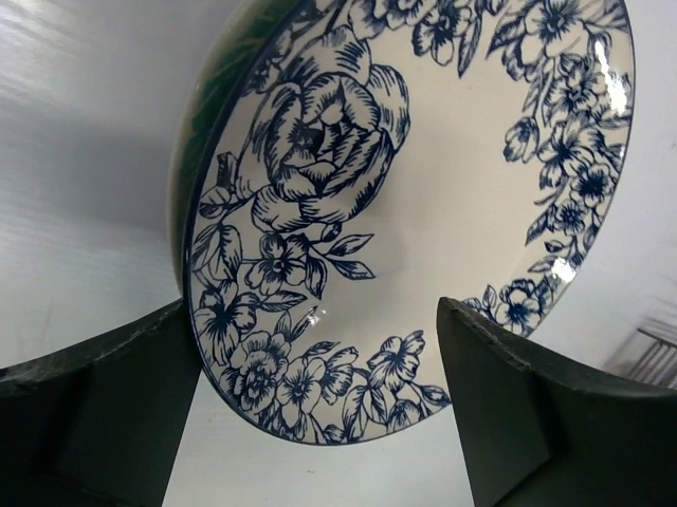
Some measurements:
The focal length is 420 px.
<question>which is nearer, the white floral-rimmed plate at (444, 180) or the spot at pixel (578, 221)</question>
<answer>white floral-rimmed plate at (444, 180)</answer>
<question>How far is it from the spot at pixel (159, 35) over to the white floral-rimmed plate at (444, 180) in inches? Round it.</question>
<answer>5</answer>
<question>How far back from the lens is the spot at pixel (159, 35) in inches? Round it.</question>
<answer>5</answer>
<question>Quick one: depth of the spot at pixel (94, 446) in inches? Round it.</question>
<answer>3</answer>
<question>Distance of the spot at pixel (519, 466) relative to the spot at pixel (578, 221) in inches? Round it.</question>
<answer>6</answer>
